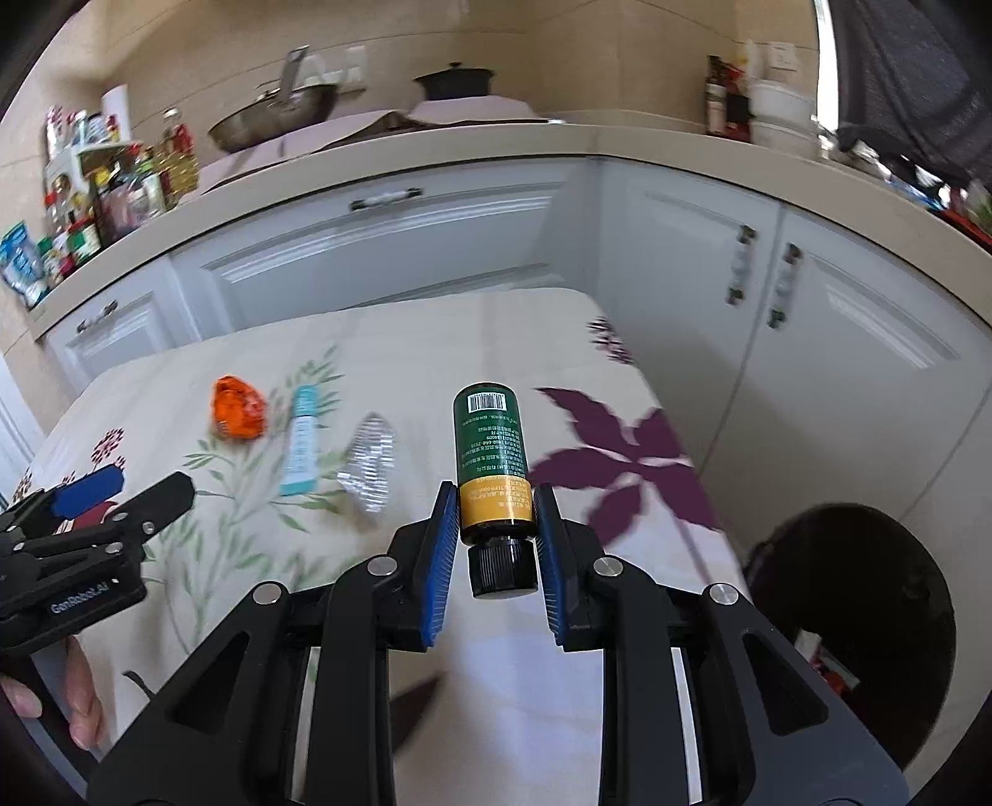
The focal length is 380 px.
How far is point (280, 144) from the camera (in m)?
0.524
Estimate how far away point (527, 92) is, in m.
0.897
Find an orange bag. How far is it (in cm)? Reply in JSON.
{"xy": [239, 407], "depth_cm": 22.0}
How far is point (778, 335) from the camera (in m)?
0.413
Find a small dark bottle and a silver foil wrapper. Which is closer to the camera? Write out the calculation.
Small dark bottle: pixel (494, 488), depth ≈ 10.9 cm
Silver foil wrapper: pixel (366, 469), depth ≈ 19.0 cm
Comparison: 10.9 < 19.0
Closer to the camera: small dark bottle
